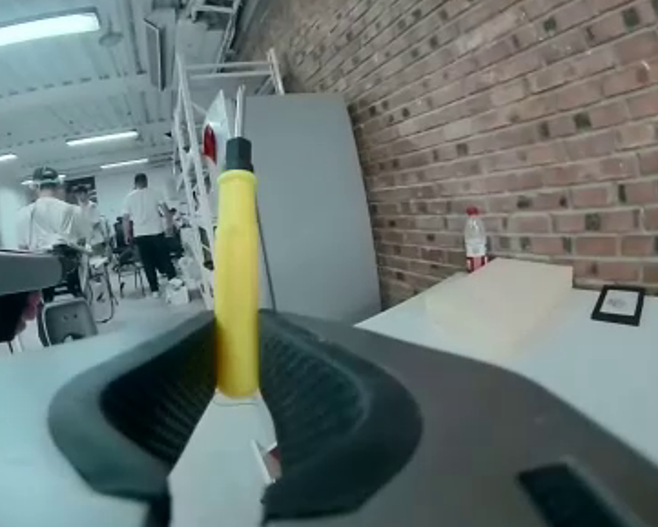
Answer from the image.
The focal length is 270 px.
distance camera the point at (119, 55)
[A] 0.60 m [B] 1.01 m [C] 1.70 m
[C]

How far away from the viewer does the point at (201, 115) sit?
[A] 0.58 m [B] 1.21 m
[B]

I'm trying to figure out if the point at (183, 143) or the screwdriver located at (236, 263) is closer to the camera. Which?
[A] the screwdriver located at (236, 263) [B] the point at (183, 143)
[A]

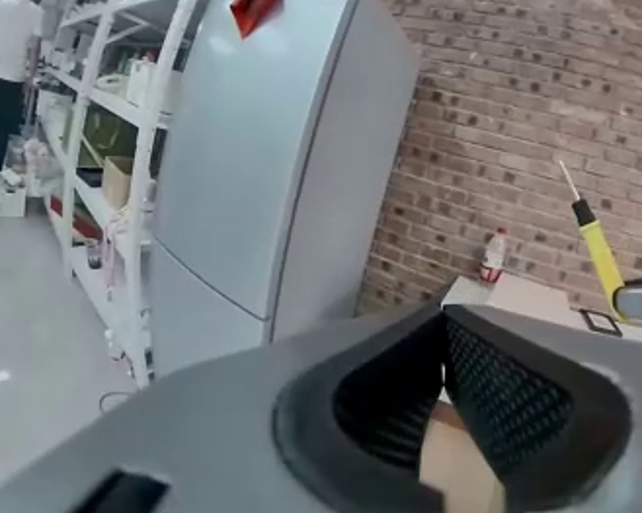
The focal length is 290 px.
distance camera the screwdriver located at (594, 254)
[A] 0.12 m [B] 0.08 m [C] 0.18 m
[C]

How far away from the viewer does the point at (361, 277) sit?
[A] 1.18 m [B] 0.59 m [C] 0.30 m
[A]

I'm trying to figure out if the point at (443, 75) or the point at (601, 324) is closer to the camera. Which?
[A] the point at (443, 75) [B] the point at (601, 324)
[B]

